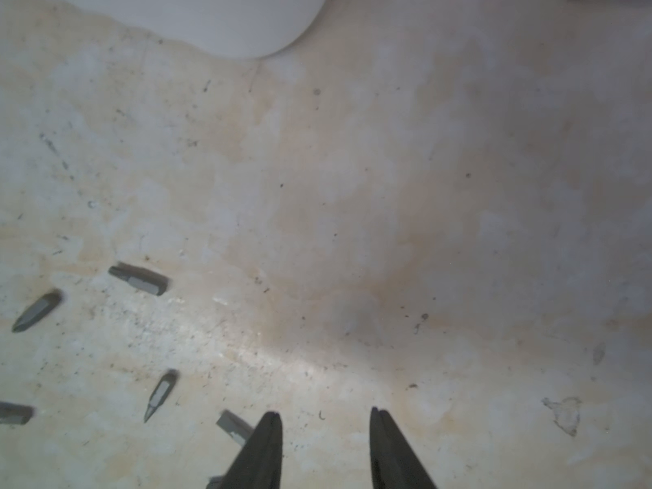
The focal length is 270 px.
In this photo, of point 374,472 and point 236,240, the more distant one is point 236,240.
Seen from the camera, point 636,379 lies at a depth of 5.9 in.
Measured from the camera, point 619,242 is 5.6 in away.
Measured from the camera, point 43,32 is 4.6 in away.
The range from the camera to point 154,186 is 5.0 in.
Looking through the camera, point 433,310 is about 5.5 in away.
